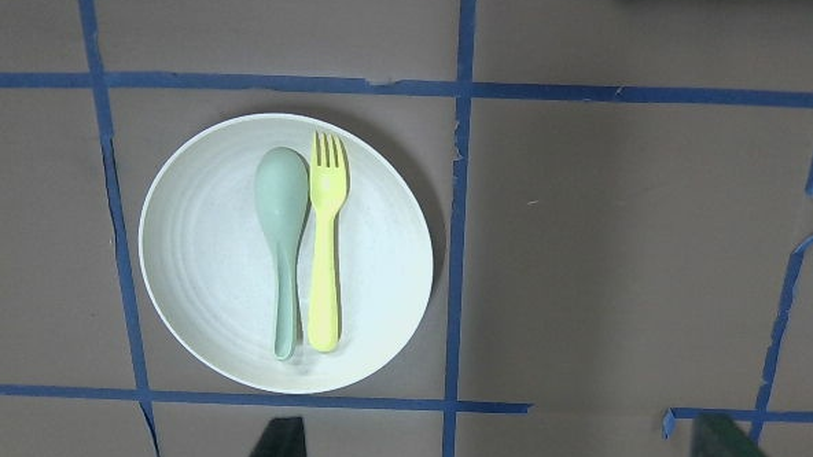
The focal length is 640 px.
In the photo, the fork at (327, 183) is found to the left of the gripper.
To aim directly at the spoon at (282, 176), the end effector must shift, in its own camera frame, up.
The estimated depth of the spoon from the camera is 41.8 centimetres.
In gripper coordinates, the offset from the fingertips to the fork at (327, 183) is 9.8 centimetres to the left, 4.2 centimetres up and 27.4 centimetres forward.
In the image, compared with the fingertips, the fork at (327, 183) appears higher.
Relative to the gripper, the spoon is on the left.
